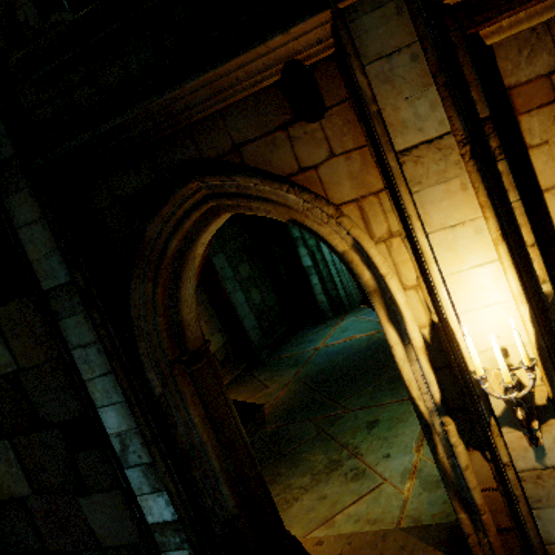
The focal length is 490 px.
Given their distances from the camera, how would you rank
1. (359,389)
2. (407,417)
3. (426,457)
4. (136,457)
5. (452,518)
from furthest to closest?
(359,389)
(407,417)
(426,457)
(452,518)
(136,457)

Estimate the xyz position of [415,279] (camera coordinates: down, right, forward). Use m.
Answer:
(0.01, 1.10, 3.80)

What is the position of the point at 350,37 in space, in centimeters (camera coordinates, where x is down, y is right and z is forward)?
(-169, 52, 326)

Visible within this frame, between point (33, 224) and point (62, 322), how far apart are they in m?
1.00

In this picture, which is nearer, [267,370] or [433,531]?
[433,531]

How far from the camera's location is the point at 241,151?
4.14m

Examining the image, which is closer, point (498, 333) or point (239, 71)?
point (498, 333)

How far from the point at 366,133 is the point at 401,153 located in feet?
1.26

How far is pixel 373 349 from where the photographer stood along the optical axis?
12.5 meters

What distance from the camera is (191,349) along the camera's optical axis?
5262 mm

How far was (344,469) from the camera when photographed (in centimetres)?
805

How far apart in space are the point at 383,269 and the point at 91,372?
321cm

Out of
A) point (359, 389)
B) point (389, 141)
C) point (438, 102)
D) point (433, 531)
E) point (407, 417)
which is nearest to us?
point (438, 102)

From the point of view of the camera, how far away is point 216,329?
15.4 m

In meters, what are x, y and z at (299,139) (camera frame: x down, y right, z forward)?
(-1.11, 0.19, 3.87)

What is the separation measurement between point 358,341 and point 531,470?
9.88 meters

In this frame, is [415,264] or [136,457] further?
[136,457]

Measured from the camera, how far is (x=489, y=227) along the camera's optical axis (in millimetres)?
3223

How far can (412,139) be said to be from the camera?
3.30 m

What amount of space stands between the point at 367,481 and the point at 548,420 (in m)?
4.44

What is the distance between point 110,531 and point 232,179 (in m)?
4.51

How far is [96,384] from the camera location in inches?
214

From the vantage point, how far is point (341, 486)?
302 inches
